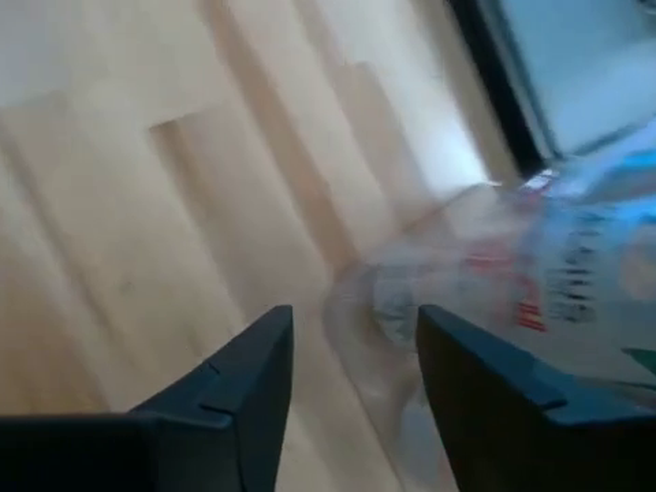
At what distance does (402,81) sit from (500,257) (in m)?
0.131

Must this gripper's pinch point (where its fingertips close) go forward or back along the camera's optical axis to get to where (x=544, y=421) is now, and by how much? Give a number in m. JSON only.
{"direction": "back", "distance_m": 0.052}

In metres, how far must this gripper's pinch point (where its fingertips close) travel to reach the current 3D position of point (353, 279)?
0.097

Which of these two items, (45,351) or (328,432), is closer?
(45,351)

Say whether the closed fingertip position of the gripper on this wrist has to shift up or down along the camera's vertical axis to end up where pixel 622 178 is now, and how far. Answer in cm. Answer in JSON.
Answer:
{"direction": "up", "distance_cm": 4.1}

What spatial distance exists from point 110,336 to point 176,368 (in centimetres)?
2.7

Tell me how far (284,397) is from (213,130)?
127 millimetres

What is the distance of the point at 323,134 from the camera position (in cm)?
20.8

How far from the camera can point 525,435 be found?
0.061 metres

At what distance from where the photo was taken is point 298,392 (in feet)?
0.624

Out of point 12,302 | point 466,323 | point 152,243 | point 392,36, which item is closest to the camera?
point 466,323

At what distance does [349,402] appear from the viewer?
20.2 centimetres

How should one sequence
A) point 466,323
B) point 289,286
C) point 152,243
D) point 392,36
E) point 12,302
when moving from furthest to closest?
point 392,36 > point 289,286 > point 152,243 > point 12,302 > point 466,323

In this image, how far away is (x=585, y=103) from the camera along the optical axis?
30.6cm

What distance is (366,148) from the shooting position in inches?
8.65

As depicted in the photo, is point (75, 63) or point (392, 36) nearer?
point (75, 63)

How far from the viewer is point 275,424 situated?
82mm

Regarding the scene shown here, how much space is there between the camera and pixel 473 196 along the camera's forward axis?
0.251m

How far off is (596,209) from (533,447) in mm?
94

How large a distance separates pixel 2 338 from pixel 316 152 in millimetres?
141

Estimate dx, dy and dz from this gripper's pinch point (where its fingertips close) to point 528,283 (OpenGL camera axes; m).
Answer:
(0.050, 0.008, -0.020)

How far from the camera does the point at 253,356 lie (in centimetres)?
7.6

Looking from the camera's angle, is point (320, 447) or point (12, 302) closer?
point (12, 302)

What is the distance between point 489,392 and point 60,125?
161 millimetres

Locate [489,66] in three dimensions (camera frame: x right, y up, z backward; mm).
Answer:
(94, 104, -258)

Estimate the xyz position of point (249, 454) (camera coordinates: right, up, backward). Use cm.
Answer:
(-1.2, -3.1, -6.4)

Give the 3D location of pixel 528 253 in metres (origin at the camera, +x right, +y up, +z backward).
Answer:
(0.060, -0.002, -0.134)
